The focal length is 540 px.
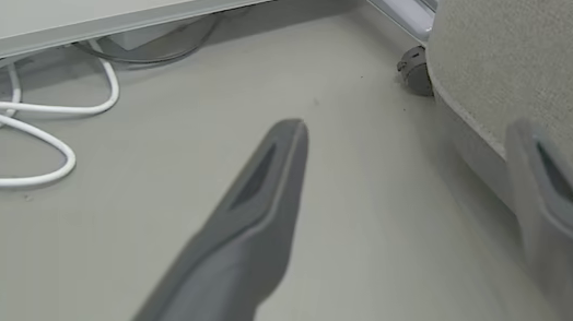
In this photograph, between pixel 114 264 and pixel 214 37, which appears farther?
pixel 214 37

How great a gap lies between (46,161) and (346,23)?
38.6cm

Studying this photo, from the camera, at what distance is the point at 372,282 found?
46.7cm

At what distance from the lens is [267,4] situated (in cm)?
74.5

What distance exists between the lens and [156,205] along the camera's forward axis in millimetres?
523

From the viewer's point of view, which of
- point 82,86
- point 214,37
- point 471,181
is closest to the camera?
point 471,181

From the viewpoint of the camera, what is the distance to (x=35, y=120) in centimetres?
59.0

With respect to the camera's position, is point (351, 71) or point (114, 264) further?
point (351, 71)

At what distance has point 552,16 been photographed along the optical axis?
0.31m

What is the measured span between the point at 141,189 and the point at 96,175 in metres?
0.04

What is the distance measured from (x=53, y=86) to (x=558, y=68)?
51.1cm

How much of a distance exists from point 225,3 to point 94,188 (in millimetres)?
242

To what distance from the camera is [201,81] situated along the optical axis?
0.64 metres

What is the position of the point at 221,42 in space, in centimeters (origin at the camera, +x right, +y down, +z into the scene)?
(-7.8, -14.7, 68.7)

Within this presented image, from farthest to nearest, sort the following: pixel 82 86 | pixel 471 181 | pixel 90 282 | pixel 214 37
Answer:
pixel 214 37 > pixel 82 86 > pixel 471 181 > pixel 90 282

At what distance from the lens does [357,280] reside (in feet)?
1.54

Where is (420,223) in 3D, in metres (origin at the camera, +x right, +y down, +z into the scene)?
(0.128, 0.062, 0.507)

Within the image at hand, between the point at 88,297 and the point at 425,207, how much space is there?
29.1 centimetres

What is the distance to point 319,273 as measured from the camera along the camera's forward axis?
1.556ft

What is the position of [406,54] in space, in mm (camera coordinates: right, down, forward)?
(144, -129, 633)

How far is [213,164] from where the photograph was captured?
55.6 cm

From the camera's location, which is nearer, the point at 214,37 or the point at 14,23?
the point at 14,23

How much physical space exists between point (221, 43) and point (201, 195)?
0.24m
